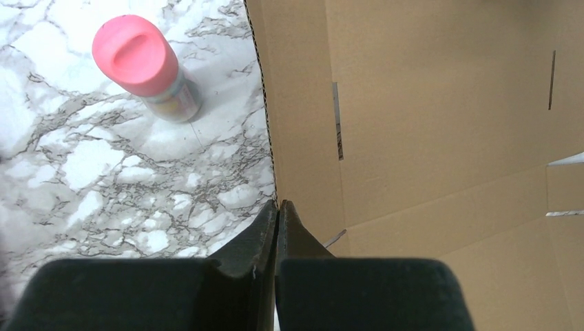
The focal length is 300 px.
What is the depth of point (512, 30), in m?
0.27
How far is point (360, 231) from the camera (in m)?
0.25
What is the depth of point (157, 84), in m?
0.19
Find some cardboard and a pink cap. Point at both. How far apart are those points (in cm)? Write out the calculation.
Cardboard: pixel (443, 79), depth ≈ 25.3 cm
Pink cap: pixel (134, 56), depth ≈ 17.3 cm
Difference across the image ≈ 22.0 cm
Depth difference = 25.3 - 17.3 = 8.0 cm
Straight-line distance = √(difference across the image² + depth difference²) = √(22.0² + 8.0²) = 23.4 cm
